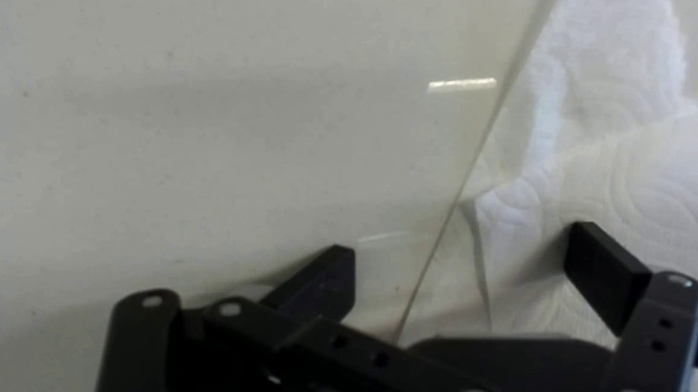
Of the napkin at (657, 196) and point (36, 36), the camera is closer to point (36, 36).
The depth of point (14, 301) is 0.125 m.
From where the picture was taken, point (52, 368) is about 0.134 m away.
